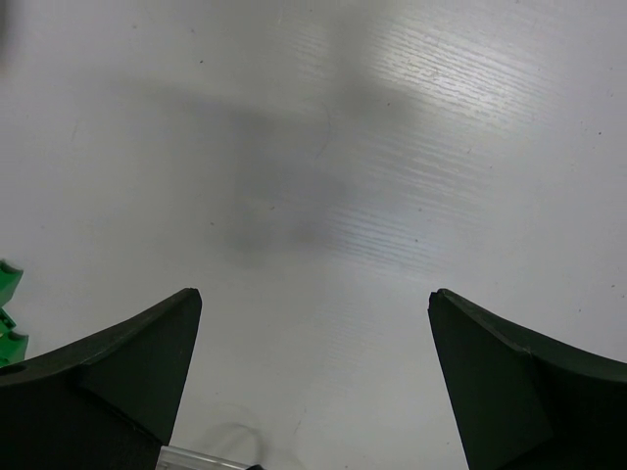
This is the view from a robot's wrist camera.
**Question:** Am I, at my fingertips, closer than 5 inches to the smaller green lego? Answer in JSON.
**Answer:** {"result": false}

